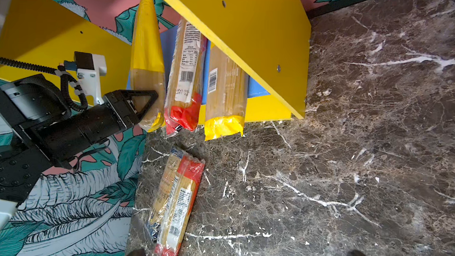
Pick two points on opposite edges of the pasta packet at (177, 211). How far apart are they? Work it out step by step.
Actual size ≈ 7.1 cm
Edges: (165, 207), (189, 215)
Apparent size = √((189 - 165)² + (215 - 207)²) = 25 px
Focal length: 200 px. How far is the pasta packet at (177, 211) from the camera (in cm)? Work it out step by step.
Depth = focal length × actual size / apparent size = 200 × 7.1 / 25 = 56.8 cm
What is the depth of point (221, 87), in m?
0.331
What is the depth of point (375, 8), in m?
0.377
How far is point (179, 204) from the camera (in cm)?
53.8
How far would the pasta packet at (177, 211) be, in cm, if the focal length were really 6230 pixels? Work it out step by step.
Depth = focal length × actual size / apparent size = 6230 × 7.1 / 25 = 1769.3 cm
